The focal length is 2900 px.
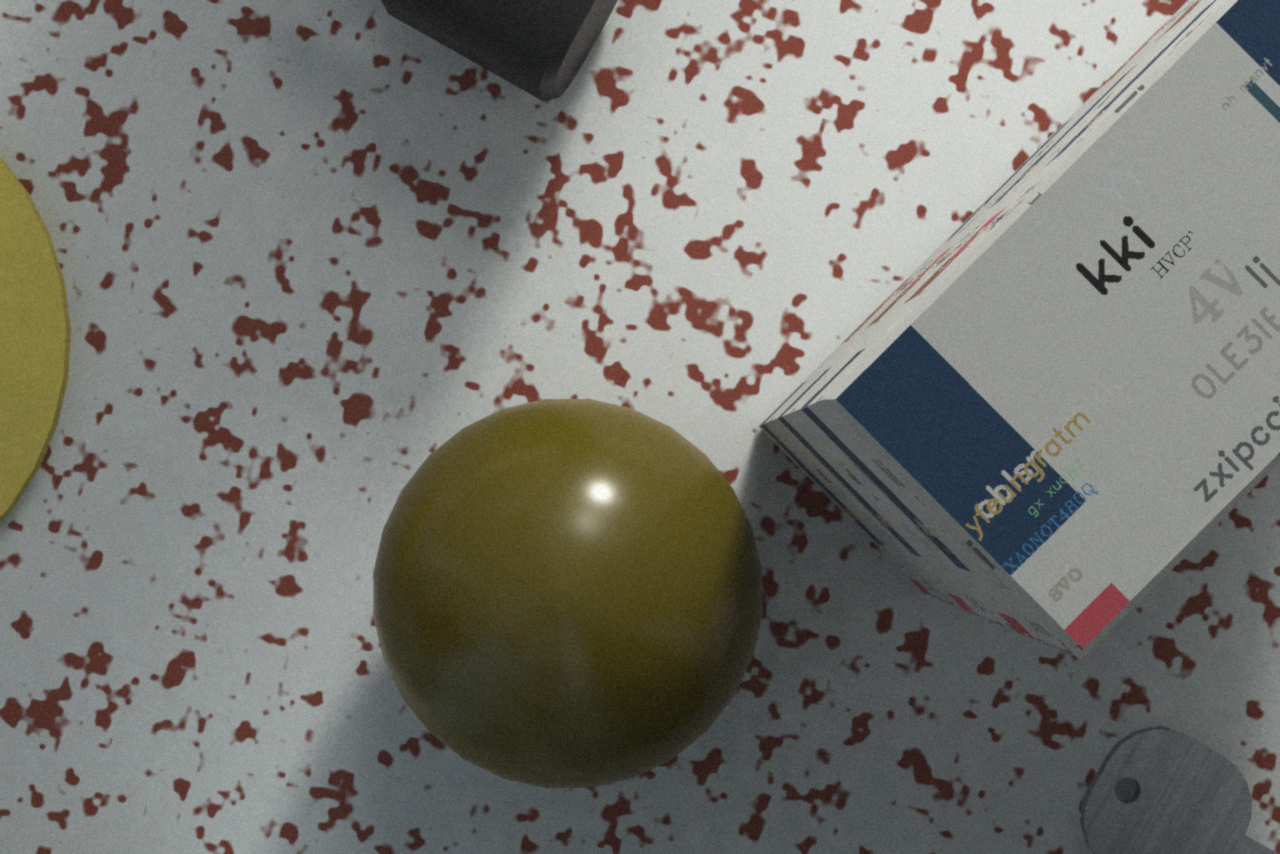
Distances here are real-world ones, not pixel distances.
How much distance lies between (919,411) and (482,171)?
0.570 feet

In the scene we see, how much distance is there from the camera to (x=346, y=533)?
44.8 cm

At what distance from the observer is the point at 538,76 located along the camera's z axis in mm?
418

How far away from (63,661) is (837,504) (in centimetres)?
12.2

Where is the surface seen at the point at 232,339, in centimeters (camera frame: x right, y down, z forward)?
(-6.3, -1.4, 44.8)

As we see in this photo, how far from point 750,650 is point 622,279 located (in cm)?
6.8

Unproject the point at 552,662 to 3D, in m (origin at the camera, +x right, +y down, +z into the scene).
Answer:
(-0.012, 0.032, 0.392)

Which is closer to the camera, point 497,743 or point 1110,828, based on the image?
point 497,743

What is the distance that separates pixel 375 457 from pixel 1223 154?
0.191 meters

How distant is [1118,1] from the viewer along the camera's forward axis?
0.449 m

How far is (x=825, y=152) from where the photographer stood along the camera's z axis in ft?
1.472

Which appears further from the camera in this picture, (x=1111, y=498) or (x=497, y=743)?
(x=497, y=743)

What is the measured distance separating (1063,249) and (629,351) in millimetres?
167

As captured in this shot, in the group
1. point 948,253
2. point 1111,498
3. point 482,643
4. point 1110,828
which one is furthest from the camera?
point 1110,828

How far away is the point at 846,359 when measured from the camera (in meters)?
0.343

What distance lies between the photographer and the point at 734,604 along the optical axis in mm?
404

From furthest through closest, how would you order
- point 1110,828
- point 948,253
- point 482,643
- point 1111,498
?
point 1110,828
point 482,643
point 948,253
point 1111,498

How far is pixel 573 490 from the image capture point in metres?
0.395

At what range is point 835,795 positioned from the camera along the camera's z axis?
447mm

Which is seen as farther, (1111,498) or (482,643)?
(482,643)

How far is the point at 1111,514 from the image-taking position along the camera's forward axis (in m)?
0.287

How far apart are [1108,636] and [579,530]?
99 millimetres

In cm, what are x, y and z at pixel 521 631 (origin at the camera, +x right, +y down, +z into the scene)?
(-1.6, 2.8, 39.2)
